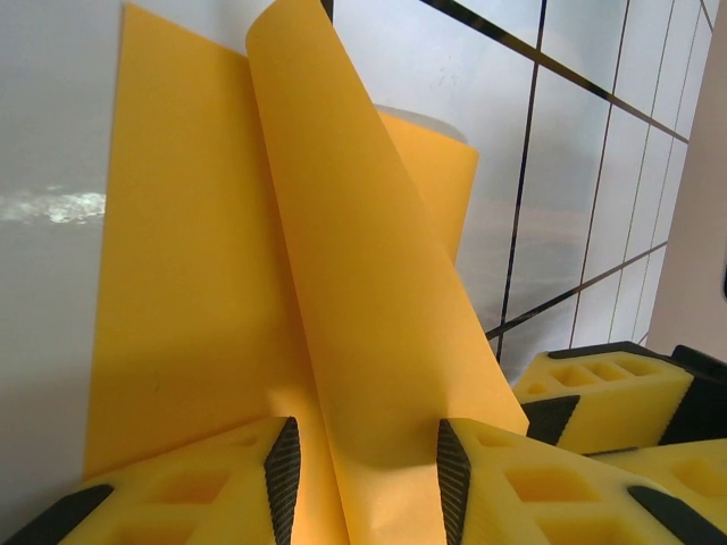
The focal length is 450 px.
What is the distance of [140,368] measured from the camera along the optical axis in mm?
71

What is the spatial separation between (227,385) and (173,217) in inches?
1.30

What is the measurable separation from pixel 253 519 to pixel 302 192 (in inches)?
1.98

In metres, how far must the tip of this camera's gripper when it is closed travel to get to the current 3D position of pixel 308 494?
0.02

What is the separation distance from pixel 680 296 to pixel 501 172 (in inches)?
20.04

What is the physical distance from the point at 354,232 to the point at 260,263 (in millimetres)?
19

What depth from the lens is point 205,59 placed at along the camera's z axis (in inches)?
2.74

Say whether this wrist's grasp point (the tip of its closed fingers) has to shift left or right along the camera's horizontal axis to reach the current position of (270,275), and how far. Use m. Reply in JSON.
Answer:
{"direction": "left", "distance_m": 0.019}

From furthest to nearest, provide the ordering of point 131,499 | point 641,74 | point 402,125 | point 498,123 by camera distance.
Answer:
point 641,74 > point 498,123 > point 402,125 > point 131,499

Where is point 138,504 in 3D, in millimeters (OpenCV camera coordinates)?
(-29, 30, 59)

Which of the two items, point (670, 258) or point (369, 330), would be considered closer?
point (369, 330)

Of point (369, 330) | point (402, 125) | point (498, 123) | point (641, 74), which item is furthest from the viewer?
point (641, 74)

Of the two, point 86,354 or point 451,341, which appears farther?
point 451,341

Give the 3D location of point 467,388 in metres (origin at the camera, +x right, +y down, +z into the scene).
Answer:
(0.021, 0.022, 0.089)

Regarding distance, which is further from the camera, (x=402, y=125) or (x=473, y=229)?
(x=473, y=229)

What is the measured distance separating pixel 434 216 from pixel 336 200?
0.181 feet

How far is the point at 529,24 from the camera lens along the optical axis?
0.15 metres

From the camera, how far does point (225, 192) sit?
0.08 m

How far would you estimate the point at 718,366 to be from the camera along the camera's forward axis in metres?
0.14

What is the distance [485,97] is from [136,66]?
10.2 centimetres

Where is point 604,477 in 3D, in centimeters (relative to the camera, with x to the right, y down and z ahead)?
(3.5, 2.9, 6.5)

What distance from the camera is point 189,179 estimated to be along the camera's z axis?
2.81 inches

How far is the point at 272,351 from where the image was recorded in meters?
0.09

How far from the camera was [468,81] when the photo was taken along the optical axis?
0.12 meters

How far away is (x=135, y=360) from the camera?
70mm

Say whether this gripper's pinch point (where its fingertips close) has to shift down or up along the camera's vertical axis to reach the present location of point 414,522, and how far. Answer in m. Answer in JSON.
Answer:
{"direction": "down", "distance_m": 0.017}

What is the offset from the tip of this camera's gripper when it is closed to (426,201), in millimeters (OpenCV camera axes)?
(16, -54, 27)
